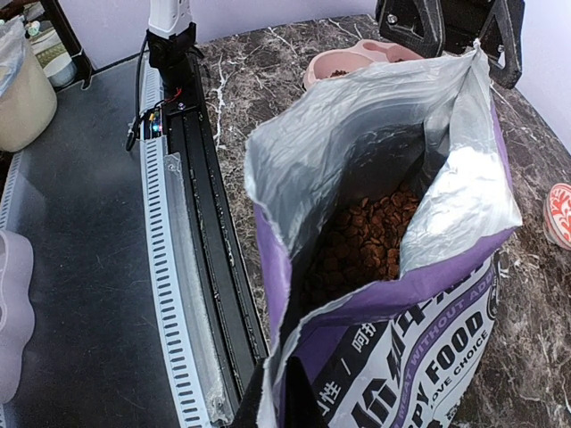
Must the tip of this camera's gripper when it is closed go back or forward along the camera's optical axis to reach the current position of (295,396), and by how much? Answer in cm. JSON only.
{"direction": "back", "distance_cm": 2.5}

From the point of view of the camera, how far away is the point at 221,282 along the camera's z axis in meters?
0.379

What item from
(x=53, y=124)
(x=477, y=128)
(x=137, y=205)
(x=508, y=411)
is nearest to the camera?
(x=477, y=128)

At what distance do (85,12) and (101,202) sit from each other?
0.492 metres

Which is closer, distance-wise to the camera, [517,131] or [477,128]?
[477,128]

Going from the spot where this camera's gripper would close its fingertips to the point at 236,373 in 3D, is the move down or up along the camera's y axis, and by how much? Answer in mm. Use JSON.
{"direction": "down", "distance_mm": 134}

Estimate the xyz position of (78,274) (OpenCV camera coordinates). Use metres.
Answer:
(-0.300, 0.090, 0.392)

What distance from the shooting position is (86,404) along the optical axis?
0.988 ft

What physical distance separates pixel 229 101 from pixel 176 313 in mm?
383

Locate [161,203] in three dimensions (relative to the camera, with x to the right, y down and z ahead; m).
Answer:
(-0.174, -0.017, 0.438)

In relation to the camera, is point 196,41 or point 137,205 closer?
point 137,205

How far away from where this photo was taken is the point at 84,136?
532 mm

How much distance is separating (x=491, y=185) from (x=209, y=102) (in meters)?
0.535

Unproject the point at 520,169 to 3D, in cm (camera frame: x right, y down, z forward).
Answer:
(44.0, -8.1, 42.7)

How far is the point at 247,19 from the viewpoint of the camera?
0.671 m

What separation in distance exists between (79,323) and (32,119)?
485mm

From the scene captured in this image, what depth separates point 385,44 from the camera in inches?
20.68

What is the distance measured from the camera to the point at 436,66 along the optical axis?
10.7cm

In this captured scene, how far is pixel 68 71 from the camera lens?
0.605 meters

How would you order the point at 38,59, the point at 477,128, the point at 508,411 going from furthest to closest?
the point at 38,59, the point at 508,411, the point at 477,128

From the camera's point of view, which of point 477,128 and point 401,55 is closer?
point 477,128

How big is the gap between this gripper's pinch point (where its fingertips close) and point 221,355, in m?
0.274

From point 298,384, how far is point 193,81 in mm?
609

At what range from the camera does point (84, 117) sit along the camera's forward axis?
0.565 meters

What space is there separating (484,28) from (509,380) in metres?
0.405

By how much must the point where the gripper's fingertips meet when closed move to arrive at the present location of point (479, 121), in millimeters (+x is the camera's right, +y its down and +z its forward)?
(84, -90, 10)

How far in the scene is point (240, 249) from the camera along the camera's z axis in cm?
40.0
